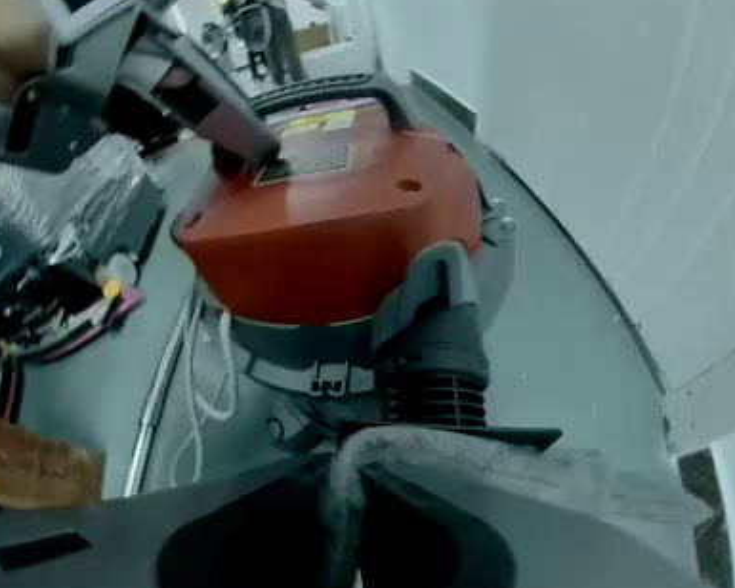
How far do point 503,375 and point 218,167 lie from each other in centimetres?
52.6

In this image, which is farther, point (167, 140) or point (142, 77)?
point (167, 140)

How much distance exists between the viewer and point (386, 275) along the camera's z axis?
5.55 inches

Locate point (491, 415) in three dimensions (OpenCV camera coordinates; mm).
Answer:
(215, 205, 451)

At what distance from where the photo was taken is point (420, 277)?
0.119 meters

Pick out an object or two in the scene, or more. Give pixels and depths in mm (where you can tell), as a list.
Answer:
- black ribbed inlet (438, 378): 125 mm
- dark dust bag (558, 462)

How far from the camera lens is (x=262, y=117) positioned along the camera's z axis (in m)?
0.162

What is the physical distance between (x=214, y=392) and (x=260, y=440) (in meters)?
0.151

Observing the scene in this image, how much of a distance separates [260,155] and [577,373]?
0.598m

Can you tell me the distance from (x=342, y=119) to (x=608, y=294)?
0.660 m

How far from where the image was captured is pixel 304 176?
15.4cm

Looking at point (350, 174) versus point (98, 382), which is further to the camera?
point (98, 382)

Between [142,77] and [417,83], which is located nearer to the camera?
[142,77]

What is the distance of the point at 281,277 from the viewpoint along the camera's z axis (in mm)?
140

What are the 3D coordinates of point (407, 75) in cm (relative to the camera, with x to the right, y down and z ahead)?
(26.3, -135.2, 156.2)

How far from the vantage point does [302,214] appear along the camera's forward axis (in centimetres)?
12.9

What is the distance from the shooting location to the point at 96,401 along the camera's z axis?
20.18 inches

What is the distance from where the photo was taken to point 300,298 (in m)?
0.149
